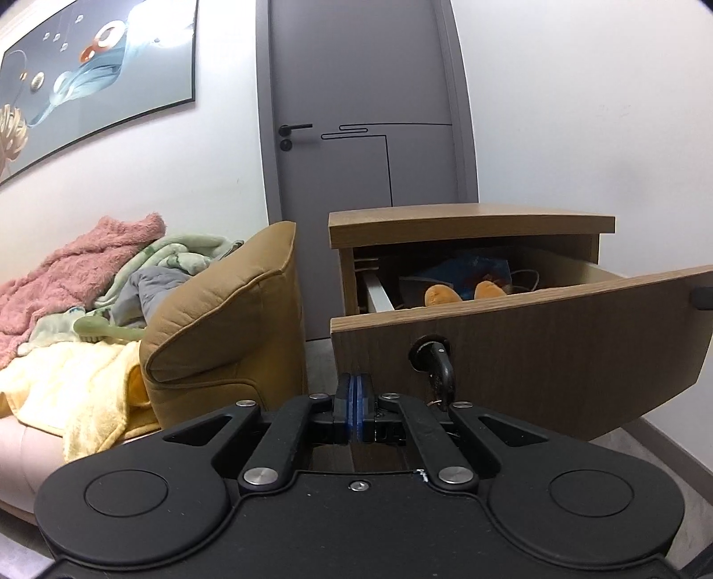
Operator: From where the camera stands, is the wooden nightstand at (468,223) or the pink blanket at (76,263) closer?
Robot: wooden nightstand
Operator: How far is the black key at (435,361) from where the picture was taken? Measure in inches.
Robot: 5.9
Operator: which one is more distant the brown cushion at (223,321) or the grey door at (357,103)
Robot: grey door
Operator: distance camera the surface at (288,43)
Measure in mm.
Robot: 1143
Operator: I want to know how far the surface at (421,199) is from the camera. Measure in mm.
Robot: 1462
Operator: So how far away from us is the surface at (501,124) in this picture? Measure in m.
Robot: 1.109
